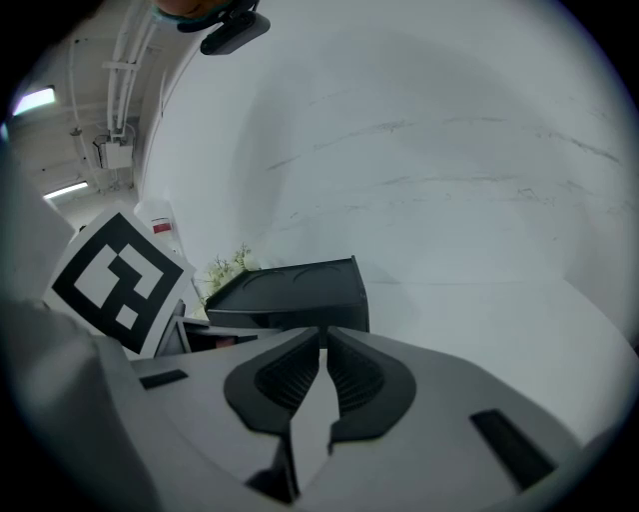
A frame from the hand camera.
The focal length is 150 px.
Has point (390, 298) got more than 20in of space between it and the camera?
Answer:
No.
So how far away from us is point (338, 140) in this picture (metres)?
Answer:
Roughly 0.240m.
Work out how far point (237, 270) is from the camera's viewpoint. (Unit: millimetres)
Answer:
The camera is 312mm from point (237, 270).
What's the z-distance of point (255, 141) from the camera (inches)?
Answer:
It's 12.5in away.
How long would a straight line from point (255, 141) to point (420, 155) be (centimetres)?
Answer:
I get 37.8cm.
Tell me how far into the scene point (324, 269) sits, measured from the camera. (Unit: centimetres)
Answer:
Point (324, 269) sits about 25.3cm away.
